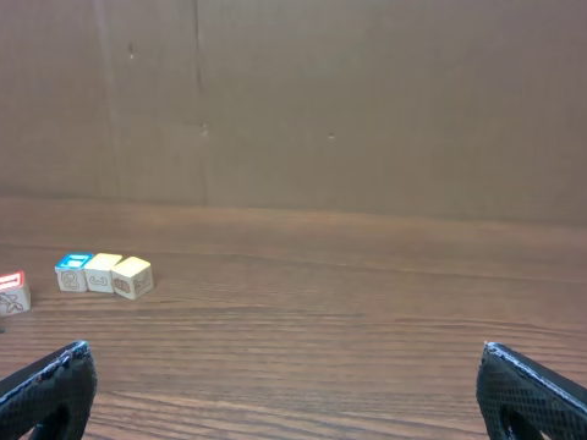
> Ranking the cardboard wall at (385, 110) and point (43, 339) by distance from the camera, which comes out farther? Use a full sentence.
In this photo, of the cardboard wall at (385, 110) and point (43, 339), the more distant one is the cardboard wall at (385, 110).
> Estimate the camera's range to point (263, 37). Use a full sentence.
In this image, the depth of point (263, 37) is roughly 0.534 meters.
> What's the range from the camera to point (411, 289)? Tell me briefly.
Point (411, 289) lies at roughly 0.445 meters from the camera.
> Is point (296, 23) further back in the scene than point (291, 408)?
yes
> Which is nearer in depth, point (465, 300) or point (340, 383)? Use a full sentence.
Comparing point (465, 300) with point (340, 383), the nearer to the camera is point (340, 383).
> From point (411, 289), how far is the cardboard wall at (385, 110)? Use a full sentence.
distance from point (411, 289) to the cardboard wall at (385, 110) is roughly 0.263 meters
